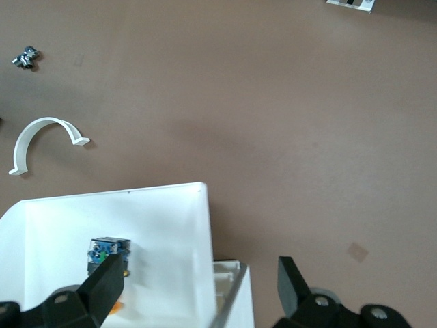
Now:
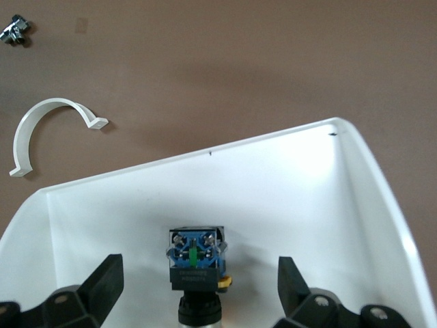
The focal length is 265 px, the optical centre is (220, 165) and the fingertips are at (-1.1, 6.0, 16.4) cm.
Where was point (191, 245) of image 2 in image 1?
[102, 250]
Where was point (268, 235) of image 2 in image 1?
[154, 248]
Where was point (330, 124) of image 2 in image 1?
[199, 184]
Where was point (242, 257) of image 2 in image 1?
[139, 260]
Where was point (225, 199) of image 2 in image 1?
[134, 223]
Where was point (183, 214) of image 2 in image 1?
[108, 229]
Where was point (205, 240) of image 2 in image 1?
[110, 248]
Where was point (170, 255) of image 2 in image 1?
[89, 254]
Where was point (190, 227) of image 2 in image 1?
[106, 238]
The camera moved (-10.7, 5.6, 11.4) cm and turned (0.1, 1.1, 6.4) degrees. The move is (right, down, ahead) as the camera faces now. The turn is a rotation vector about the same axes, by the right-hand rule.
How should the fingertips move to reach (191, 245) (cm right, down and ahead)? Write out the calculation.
In image 1: (102, 250)
Lens distortion: small
Corrected for the turn = (102, 250) rotated by (-0.1, -1.1, -6.4) degrees = (106, 264)
Shift in x = 106 - 191 = -85 px
Pixels from centre = 106 - 220 = -114 px
Depth = (focal length × move right - pixels from centre × move ahead) / shift = (265 × (-10.7) - (-114) × 11.4) / (-85) = (-2835.5 - (-1299.6)) / (-85) = -1535.9 / (-85) = 18.1 cm
Right of the camera = (x - centre x) × depth / focal length = (191 - 220) × 18.1 / 265 = -2.0 cm
Down from the camera = (y - centre y) × depth / focal length = (245 - 165) × 18.1 / 265 = 5.5 cm
From the fingertips = (right, down, depth) - fingertips = (-2.0, 5.5, 18.1) - (-1.1, 6.0, 16.4) = (-0.9, -0.5, 1.7) cm
If I closed now, would that point be between the fingertips? no
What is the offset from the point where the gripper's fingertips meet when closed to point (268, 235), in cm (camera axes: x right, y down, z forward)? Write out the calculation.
In image 1: (154, 248)
Lens distortion: small
Corrected for the turn = (154, 248) rotated by (-0.1, -1.1, -6.4) degrees = (158, 256)
Shift in x = 158 - 268 = -110 px
Pixels from centre = 158 - 220 = -62 px
Depth = (focal length × move right - pixels from centre × move ahead) / shift = (265 × (-10.7) - (-62) × 11.4) / (-110) = (-2835.5 - (-706.8)) / (-110) = -2128.7 / (-110) = 19.4 cm
Right of the camera = (x - centre x) × depth / focal length = (268 - 220) × 19.4 / 265 = 3.5 cm
Down from the camera = (y - centre y) × depth / focal length = (235 - 165) × 19.4 / 265 = 5.1 cm
From the fingertips = (right, down, depth) - fingertips = (3.5, 5.1, 19.4) - (-1.1, 6.0, 16.4) = (4.6, -0.9, 3.0) cm
If I closed now, would that point be between the fingertips? no
